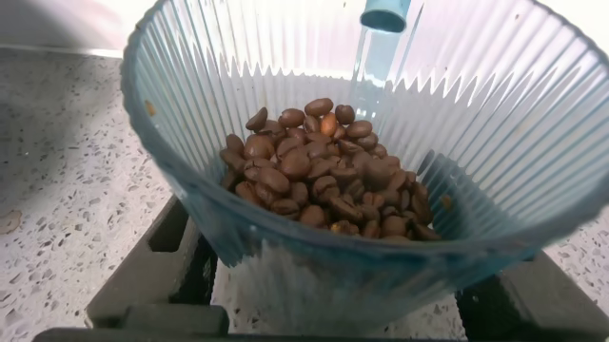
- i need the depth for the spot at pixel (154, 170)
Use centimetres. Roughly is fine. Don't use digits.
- Seventeen centimetres.
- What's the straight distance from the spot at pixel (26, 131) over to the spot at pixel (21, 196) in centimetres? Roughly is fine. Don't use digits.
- Five centimetres.
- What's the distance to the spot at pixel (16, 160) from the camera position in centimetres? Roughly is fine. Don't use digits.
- Seventeen centimetres.
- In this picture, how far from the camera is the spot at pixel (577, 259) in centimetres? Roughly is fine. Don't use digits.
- Fifteen centimetres.
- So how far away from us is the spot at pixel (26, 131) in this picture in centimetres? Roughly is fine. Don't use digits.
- Eighteen centimetres.
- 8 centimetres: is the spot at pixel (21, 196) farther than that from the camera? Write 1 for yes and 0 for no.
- 1
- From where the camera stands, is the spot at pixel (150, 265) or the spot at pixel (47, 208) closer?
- The spot at pixel (150, 265).
